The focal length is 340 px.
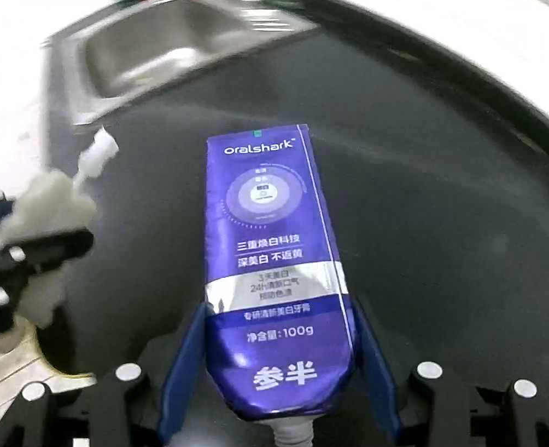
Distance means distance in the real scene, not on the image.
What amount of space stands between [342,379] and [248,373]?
0.03 meters

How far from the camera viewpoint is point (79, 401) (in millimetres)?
67

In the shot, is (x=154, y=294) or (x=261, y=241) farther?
(x=154, y=294)

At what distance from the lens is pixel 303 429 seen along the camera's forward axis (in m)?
0.10

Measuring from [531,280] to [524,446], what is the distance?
25.6 centimetres

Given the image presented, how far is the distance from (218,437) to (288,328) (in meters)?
0.15

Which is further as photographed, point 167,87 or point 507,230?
point 167,87

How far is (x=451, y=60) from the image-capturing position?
1.159 ft

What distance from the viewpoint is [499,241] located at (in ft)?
0.84

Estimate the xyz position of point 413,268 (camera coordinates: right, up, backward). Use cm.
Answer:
(11.2, -3.6, -25.3)

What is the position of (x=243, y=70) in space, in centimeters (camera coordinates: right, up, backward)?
(-4.3, 21.2, -43.2)

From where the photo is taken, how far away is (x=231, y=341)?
0.348 ft

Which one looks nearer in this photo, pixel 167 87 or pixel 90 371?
pixel 90 371

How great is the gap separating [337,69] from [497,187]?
0.836ft

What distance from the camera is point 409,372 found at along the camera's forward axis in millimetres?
75

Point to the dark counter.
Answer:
(468, 194)

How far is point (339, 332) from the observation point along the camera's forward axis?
104 millimetres

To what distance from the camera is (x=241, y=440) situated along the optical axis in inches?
7.73
